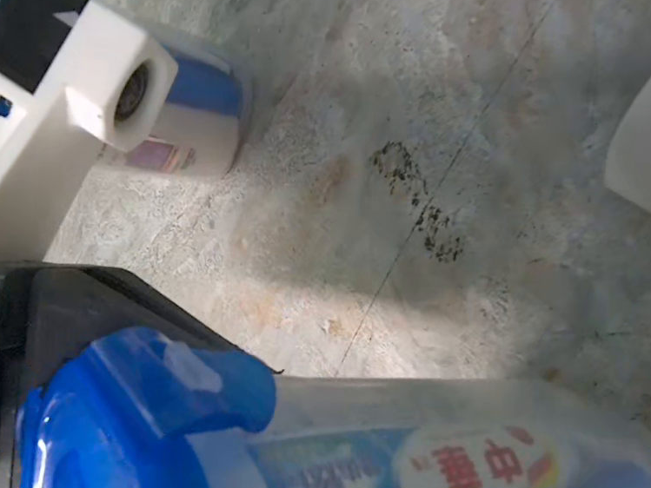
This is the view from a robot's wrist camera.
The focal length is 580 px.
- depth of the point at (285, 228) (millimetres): 286
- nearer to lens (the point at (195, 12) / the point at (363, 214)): point at (363, 214)
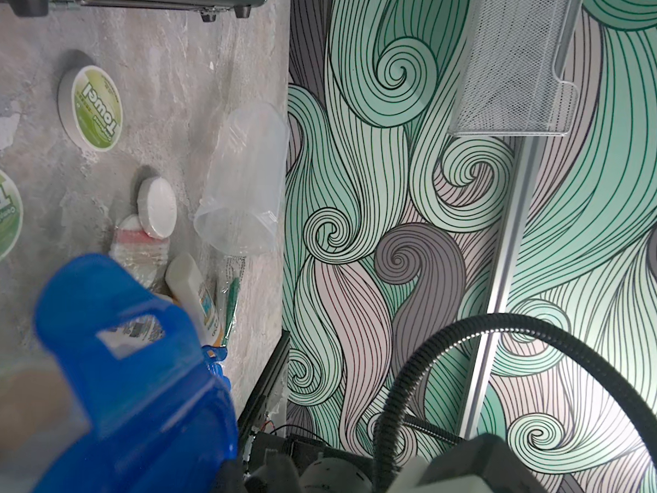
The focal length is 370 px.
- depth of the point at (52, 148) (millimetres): 176
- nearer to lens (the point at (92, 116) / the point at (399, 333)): point at (92, 116)
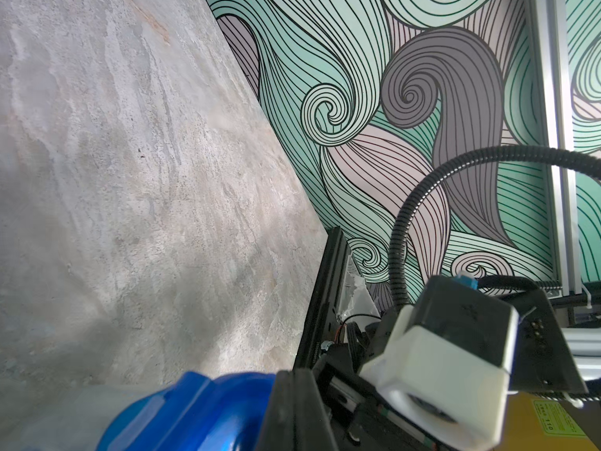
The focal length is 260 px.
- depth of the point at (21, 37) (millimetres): 173
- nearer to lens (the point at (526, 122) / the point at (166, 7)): point at (166, 7)
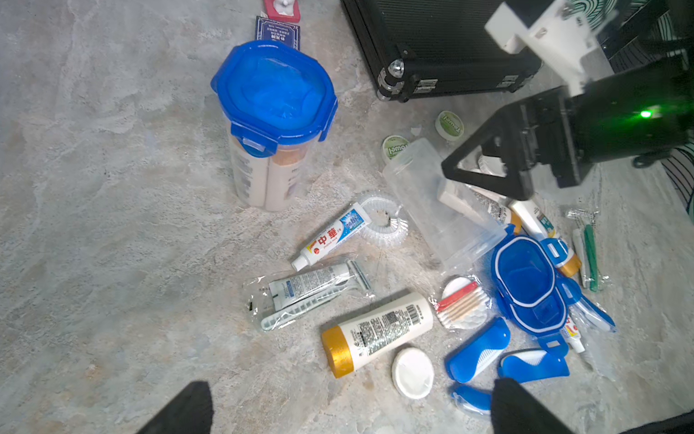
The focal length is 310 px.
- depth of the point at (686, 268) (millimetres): 511
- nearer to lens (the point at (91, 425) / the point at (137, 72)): point at (91, 425)
